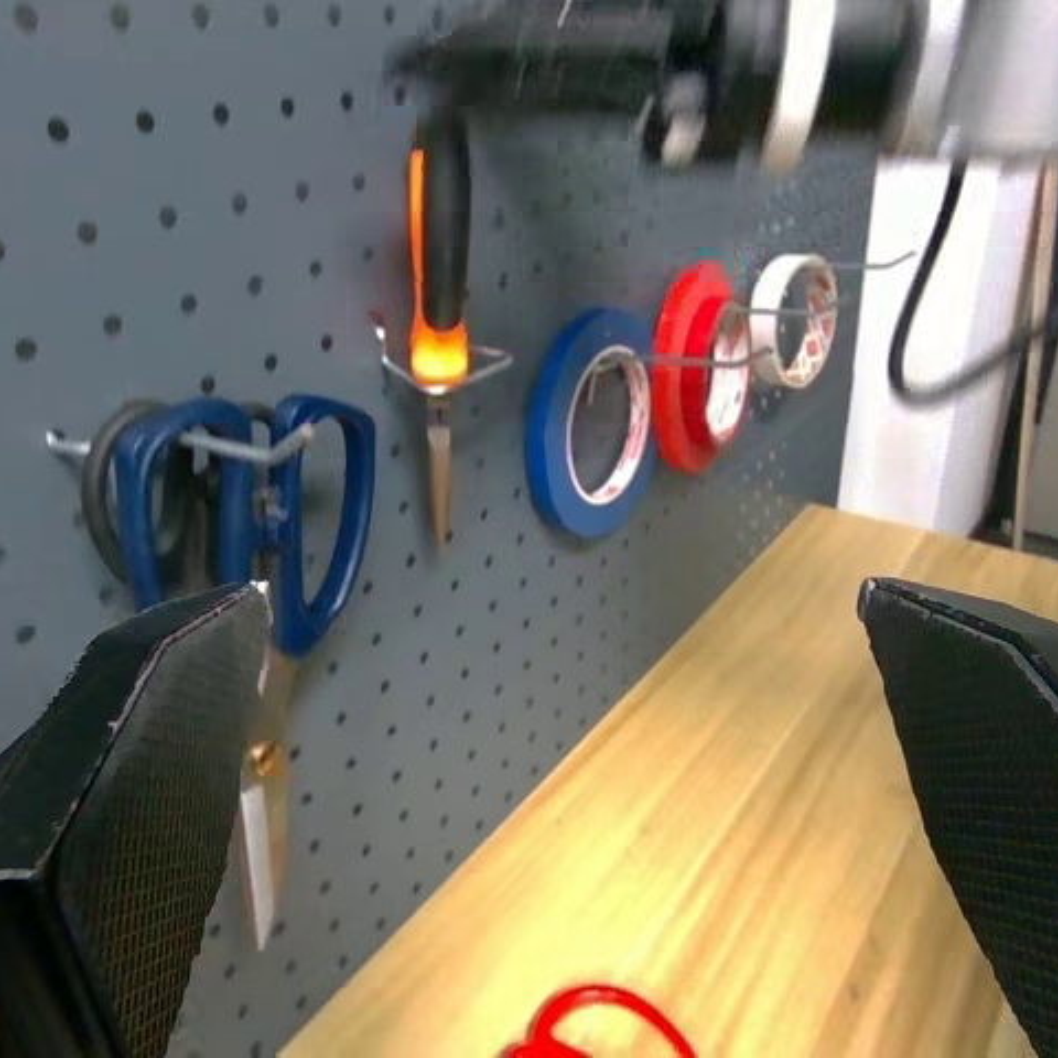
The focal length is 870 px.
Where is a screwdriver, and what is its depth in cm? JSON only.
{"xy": [439, 170], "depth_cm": 26.8}
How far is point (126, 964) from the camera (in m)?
0.066
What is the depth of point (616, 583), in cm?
48.7
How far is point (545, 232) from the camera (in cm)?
36.1
